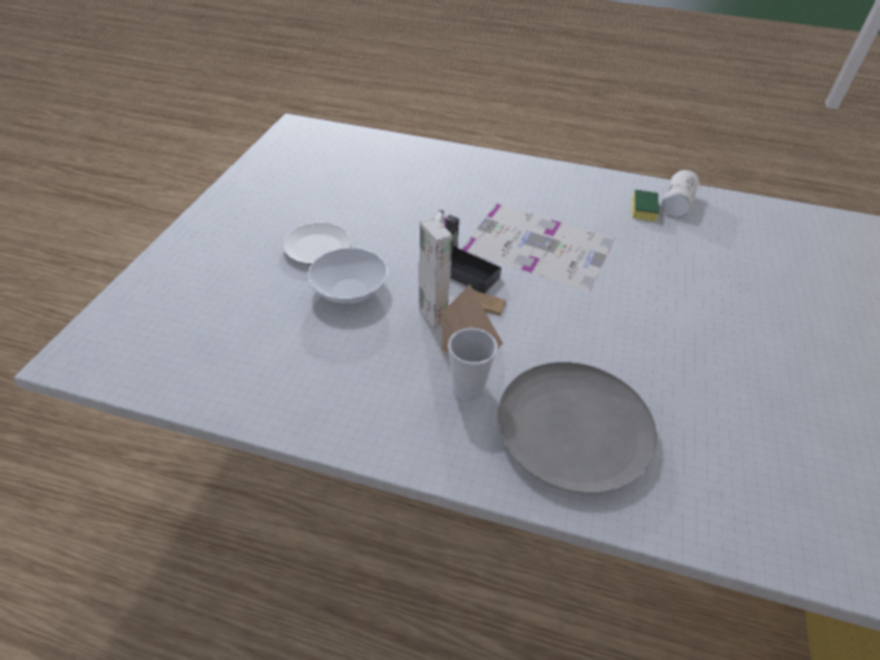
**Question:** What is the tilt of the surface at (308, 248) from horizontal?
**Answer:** 0 deg.

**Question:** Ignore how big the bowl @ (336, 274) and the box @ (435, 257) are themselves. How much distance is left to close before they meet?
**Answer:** 7.3 centimeters.

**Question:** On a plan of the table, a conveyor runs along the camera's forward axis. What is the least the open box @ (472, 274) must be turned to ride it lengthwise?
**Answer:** 57 deg.

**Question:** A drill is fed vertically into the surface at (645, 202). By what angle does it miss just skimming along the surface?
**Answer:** 89 deg.

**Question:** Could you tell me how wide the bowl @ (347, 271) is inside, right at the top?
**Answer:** 15.3 centimeters.

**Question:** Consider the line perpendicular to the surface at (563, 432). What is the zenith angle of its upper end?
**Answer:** 0 deg.

